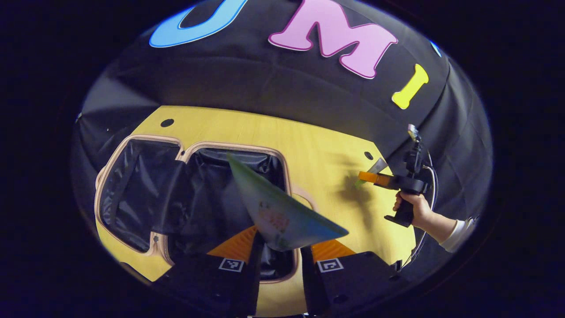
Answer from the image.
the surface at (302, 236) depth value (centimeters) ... 6.9
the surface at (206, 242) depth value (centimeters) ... 20.8
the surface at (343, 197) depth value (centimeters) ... 39.7
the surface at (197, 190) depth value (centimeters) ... 27.9
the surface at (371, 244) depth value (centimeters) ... 29.7
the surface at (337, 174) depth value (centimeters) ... 45.2
